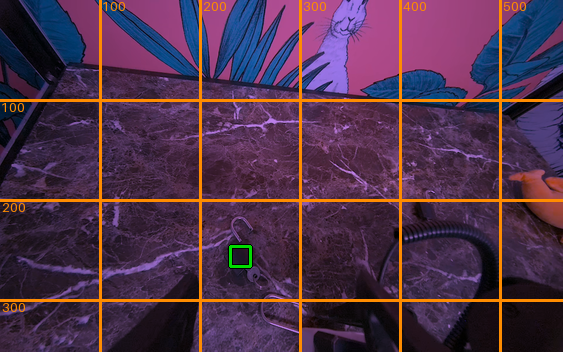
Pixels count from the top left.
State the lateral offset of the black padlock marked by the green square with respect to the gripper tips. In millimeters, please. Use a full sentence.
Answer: Taken left-right from the claw, the black padlock marked by the green square is located 42 mm to the left.
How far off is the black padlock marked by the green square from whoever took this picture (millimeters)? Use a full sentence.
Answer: Looking through the camera, the black padlock marked by the green square is about 251 mm away.
